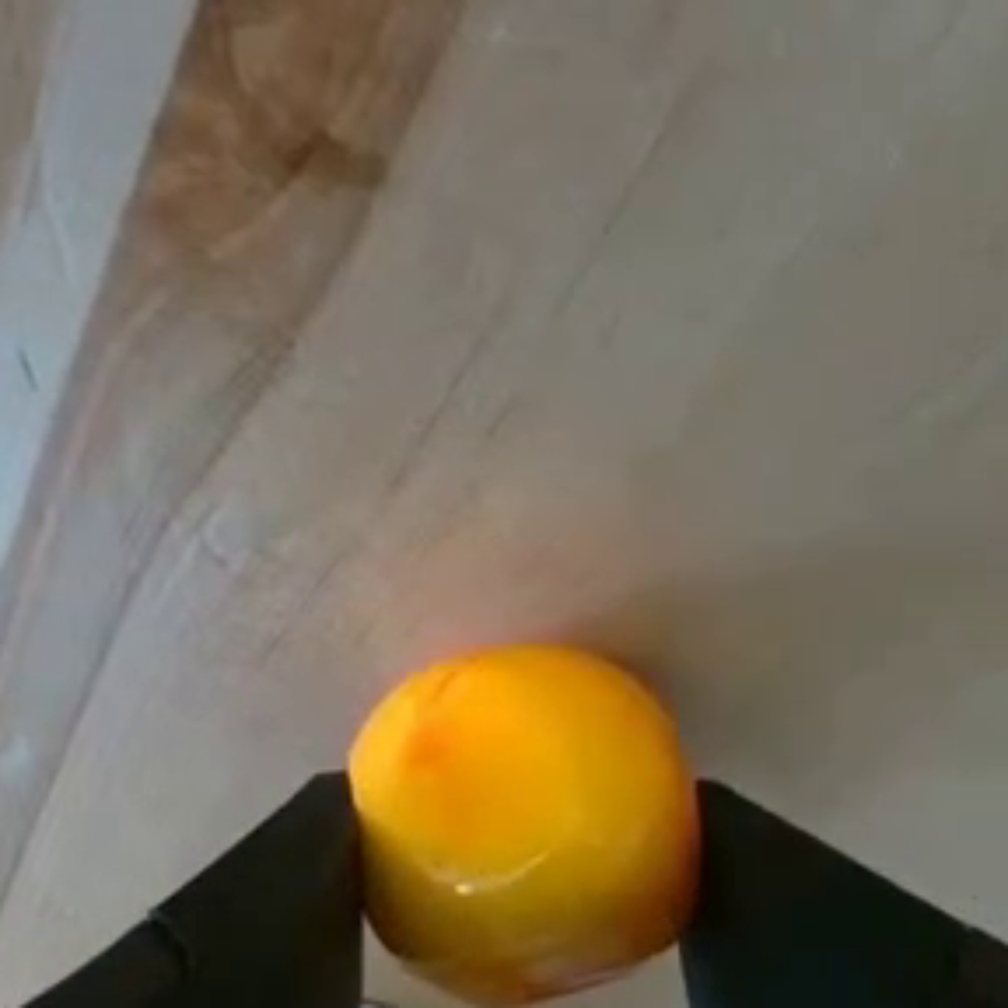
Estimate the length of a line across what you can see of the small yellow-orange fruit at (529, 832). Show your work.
True size ≈ 3.0 cm
Edge pixels: (504, 644), (551, 998)
Size in the image = √((551 − 504)² + (998 − 644)²) = 357 px
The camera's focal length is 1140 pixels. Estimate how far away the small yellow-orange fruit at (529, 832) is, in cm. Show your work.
Depth = focal length × true size ÷ size in the image = 1140 × 3.0 ÷ 357 = 9.6 cm
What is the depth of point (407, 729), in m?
0.095
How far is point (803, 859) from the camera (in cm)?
8.3
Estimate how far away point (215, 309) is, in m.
0.085
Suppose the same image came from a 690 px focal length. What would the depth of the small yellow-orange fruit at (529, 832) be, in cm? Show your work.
Depth = focal length × true size ÷ size in the image = 690 × 3.0 ÷ 357 = 5.8 cm
